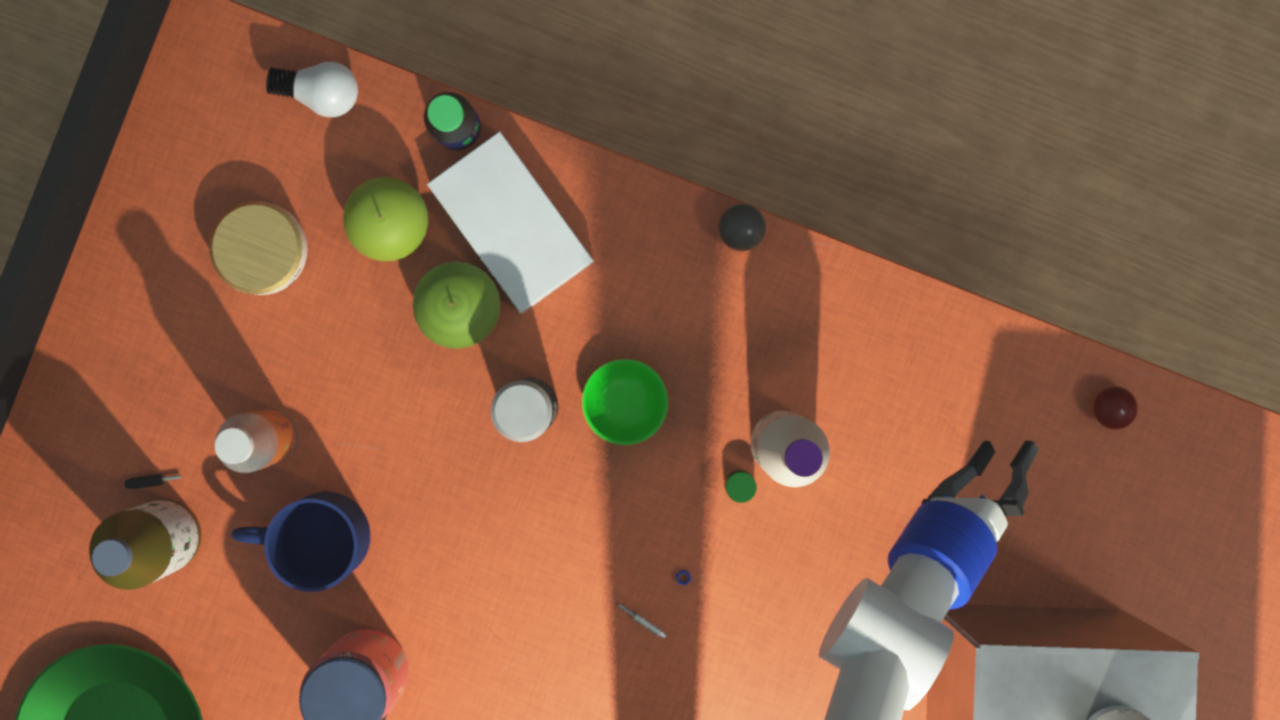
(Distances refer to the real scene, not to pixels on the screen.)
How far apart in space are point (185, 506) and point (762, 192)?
112.2 cm

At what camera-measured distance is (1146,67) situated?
2.641 metres

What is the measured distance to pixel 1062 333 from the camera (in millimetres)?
1766

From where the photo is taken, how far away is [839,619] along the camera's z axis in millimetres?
1441

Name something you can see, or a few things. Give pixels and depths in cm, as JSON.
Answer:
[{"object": "jar", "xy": [355, 679], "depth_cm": 161.9}, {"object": "bowl", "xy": [625, 402], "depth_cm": 176.2}]

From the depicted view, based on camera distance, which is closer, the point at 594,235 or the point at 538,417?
the point at 538,417

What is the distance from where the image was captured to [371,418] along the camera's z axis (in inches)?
69.53

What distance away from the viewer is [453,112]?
165.7cm

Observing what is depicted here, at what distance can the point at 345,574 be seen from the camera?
1684mm

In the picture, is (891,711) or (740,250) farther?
(740,250)

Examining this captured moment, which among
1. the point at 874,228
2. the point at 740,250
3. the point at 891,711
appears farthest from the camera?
the point at 874,228

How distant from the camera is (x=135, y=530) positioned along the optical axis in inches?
63.76

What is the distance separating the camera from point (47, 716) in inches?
69.24

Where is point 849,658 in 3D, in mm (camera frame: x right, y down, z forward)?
(155, 221, 1405)

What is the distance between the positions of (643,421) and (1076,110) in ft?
3.749

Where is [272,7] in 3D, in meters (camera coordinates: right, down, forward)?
(-0.510, -0.489, 2.640)

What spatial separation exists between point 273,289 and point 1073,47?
1.355m

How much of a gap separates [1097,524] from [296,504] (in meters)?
0.734
